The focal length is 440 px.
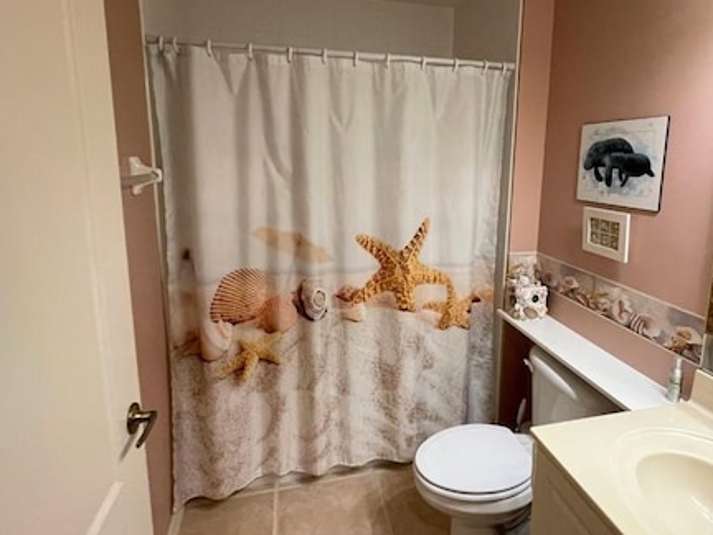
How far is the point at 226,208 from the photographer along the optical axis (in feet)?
5.61

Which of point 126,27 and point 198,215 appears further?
point 198,215

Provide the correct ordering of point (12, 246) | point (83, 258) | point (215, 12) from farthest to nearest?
point (215, 12) > point (83, 258) > point (12, 246)

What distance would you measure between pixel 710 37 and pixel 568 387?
1149 millimetres

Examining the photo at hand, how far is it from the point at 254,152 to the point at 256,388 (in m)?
0.95

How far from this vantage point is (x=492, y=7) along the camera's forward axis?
1888mm

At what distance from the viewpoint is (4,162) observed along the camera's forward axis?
0.61 m

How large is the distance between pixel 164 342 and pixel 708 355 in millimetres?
1797

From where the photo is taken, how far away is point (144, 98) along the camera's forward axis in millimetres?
1519

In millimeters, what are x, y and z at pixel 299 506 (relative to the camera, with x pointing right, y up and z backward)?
(-225, -1005, -1999)

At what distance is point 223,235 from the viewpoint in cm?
173

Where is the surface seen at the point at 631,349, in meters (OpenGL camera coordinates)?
(0.94, -0.28, -1.43)

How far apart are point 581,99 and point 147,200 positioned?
1.62 m

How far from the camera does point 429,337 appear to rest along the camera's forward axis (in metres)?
1.98

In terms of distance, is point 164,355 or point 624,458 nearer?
point 624,458

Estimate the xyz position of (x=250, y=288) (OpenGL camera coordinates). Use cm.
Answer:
(-40, -7, -179)

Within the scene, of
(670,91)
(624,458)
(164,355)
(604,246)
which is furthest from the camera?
(164,355)

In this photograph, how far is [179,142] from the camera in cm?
166

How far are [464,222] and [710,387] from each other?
1043 millimetres

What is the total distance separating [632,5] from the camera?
1304mm

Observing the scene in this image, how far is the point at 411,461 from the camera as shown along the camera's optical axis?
2156 mm

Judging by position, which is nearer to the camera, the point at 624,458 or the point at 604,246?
the point at 624,458

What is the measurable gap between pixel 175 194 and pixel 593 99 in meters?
1.59
